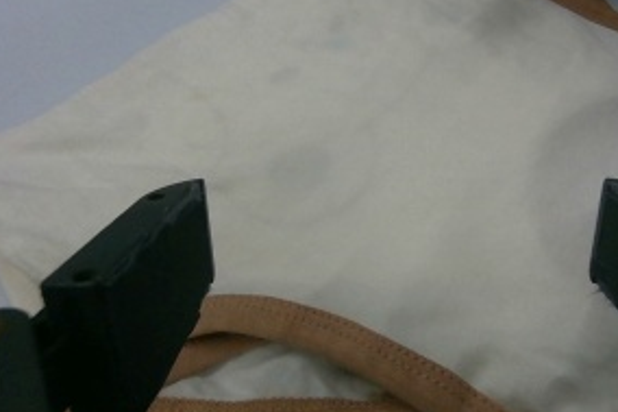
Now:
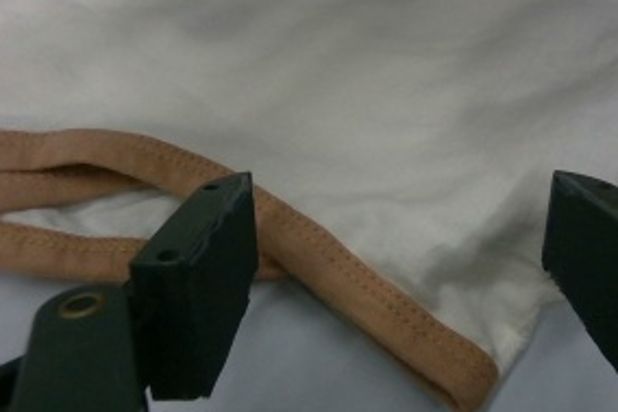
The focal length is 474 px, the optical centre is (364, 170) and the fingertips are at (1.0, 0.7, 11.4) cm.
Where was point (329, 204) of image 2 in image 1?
[448, 345]
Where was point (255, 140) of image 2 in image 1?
[363, 287]
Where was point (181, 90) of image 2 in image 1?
[286, 245]
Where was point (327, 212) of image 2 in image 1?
[448, 354]
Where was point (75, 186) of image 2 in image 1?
[210, 351]
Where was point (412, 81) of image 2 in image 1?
[487, 208]
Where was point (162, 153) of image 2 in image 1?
[289, 314]
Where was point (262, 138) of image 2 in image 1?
[368, 284]
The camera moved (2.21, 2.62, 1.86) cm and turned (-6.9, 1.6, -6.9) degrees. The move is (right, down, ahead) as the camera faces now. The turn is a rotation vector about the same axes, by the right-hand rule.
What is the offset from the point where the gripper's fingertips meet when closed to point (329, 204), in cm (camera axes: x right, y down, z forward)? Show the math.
In image 1: (448, 345)
Lens distortion: small
Corrected for the turn = (448, 345) rotated by (6.9, -1.6, 6.9) degrees = (414, 290)
Disparity in y = 290 − 204 = 86 px
Pixels from centre = 290 − 170 = 120 px
Depth = (focal length × move down − pixels from centre × move ahead) / disparity = (474 × 2.62 − 120 × 1.86) / 86 = (1241.88 − 223.2) / 86 = 1018.68 / 86 = 11.8 cm
Right of the camera = (x − centre x) × depth / focal length = (329 − 364) × 11.8 / 474 = -0.9 cm
Down from the camera = (y − centre y) × depth / focal length = (204 − 170) × 11.8 / 474 = 0.8 cm
From the fingertips = (right, down, depth) − fingertips = (-0.9, 0.8, 11.8) − (1.0, 0.7, 11.4) = (-1.9, 0.1, 0.4) cm
Would closing now pinch that exact spot? yes
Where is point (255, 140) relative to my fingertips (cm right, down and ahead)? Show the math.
In image 1: (363, 287)
Lens distortion: small
Corrected for the turn = (363, 287) rotated by (6.9, -1.6, 6.9) degrees = (340, 226)
Disparity in y = 226 − 140 = 86 px
Pixels from centre = 226 − 170 = 56 px
Depth = (focal length × move down − pixels from centre × move ahead) / disparity = (474 × 2.62 − 56 × 1.86) / 86 = (1241.88 − 104.16) / 86 = 1137.72 / 86 = 13.2 cm
Right of the camera = (x − centre x) × depth / focal length = (255 − 364) × 13.2 / 474 = -3.0 cm
Down from the camera = (y − centre y) × depth / focal length = (140 − 170) × 13.2 / 474 = -0.8 cm
From the fingertips = (right, down, depth) − fingertips = (-3.0, -0.8, 13.2) − (1.0, 0.7, 11.4) = (-4.0, -1.5, 1.8) cm
Would closing now pinch that exact spot? no
